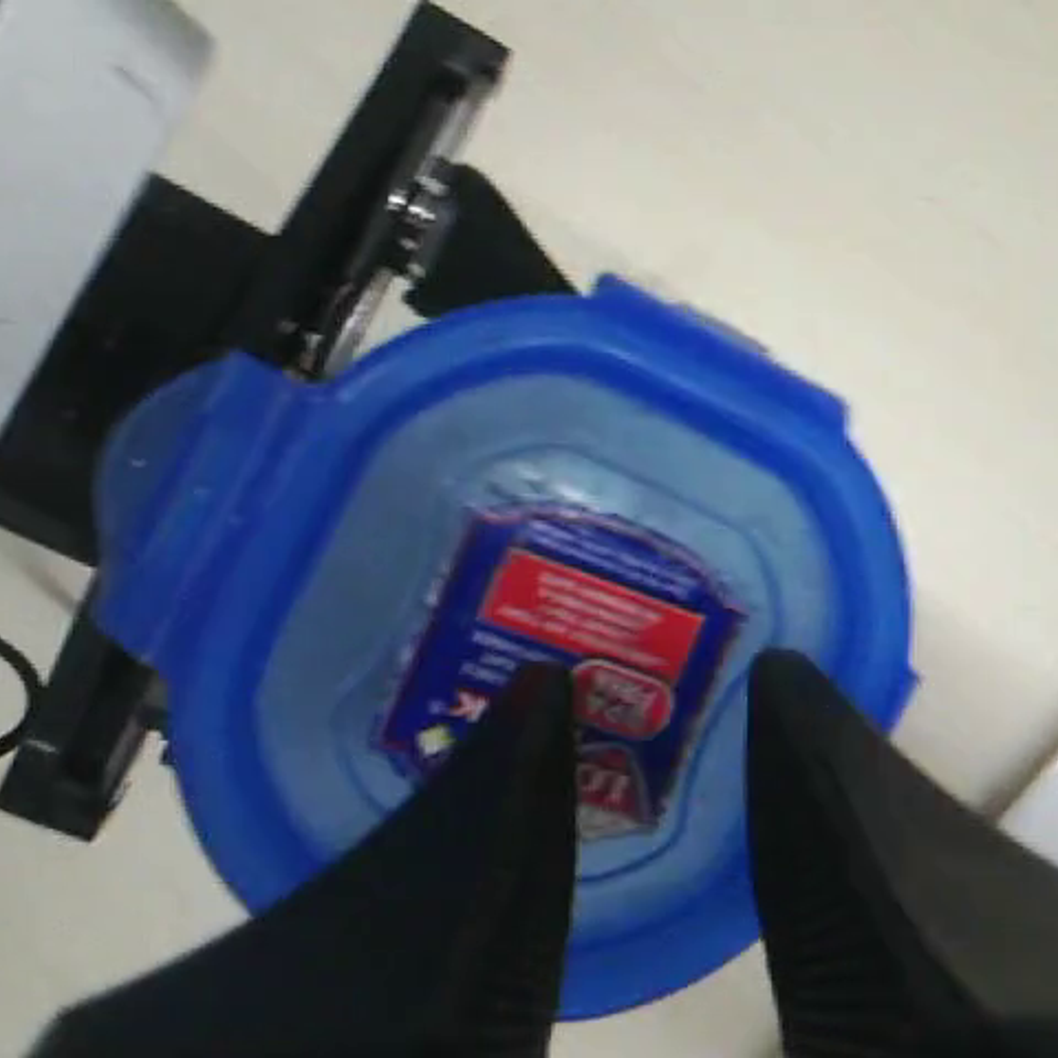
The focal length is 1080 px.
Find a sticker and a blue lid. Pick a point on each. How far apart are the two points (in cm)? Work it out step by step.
Sticker: pixel (565, 585), depth ≈ 12.2 cm
Blue lid: pixel (585, 483), depth ≈ 12.4 cm
Offset across the image ≈ 1.2 cm
Depth offset = 12.4 - 12.2 = 0.2 cm
Distance = √(offset across the image² + depth offset²) = √(1.2² + 0.2²) = 1.2 cm
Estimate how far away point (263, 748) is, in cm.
12.6
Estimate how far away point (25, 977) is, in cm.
32.9
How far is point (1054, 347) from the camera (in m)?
0.302
